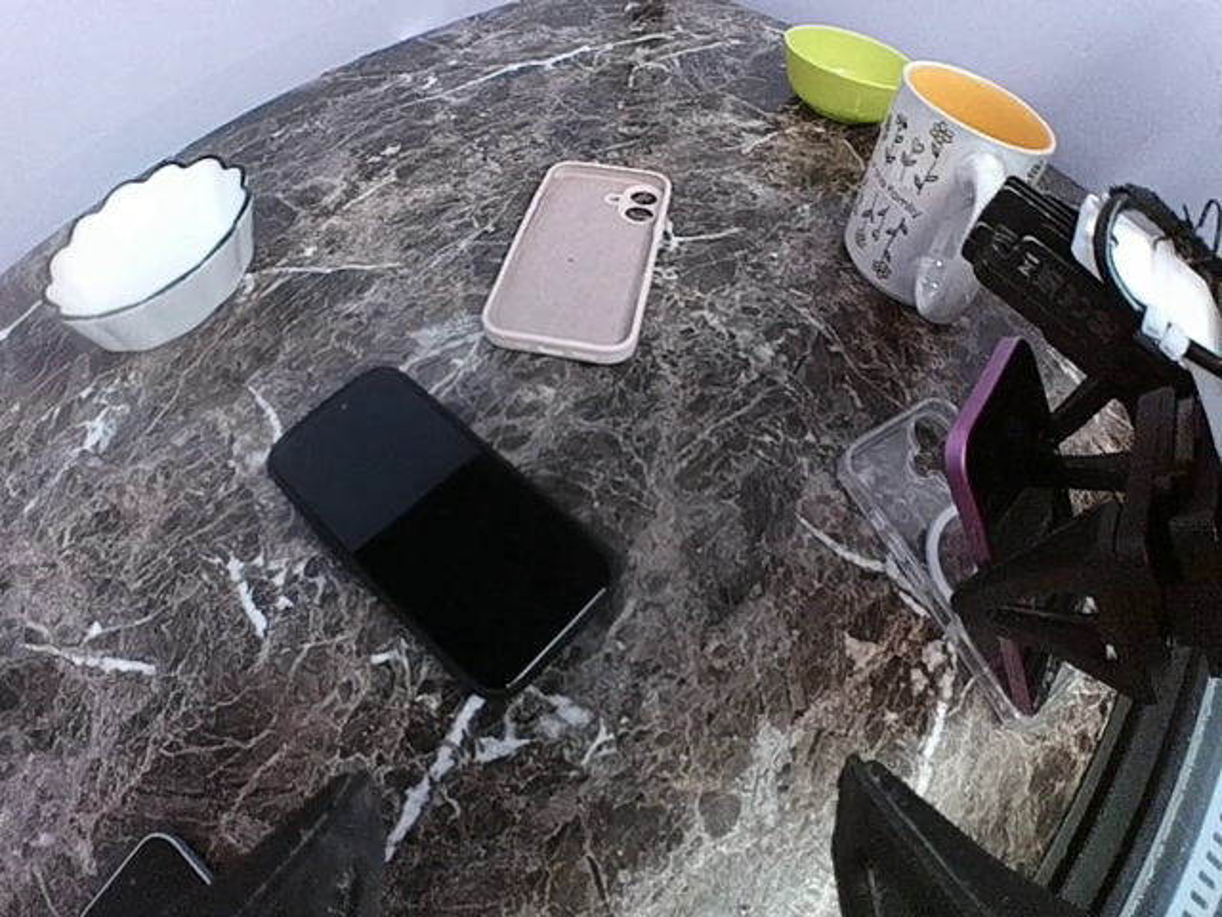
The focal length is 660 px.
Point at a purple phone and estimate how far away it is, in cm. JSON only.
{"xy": [999, 438], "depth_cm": 18.7}
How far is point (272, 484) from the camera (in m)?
0.268
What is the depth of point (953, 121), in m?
0.241
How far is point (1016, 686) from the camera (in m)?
0.207
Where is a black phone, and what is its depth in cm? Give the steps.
Location: (482, 564)
Opposite edges: (372, 591), (503, 460)
Size in the image = √((503 - 372)² + (591 - 460)²) = 185 px
Real size ≈ 7.4 cm
Distance from the camera = focal length × real size / size in the image = 660 × 7.4 / 185 = 26.4 cm
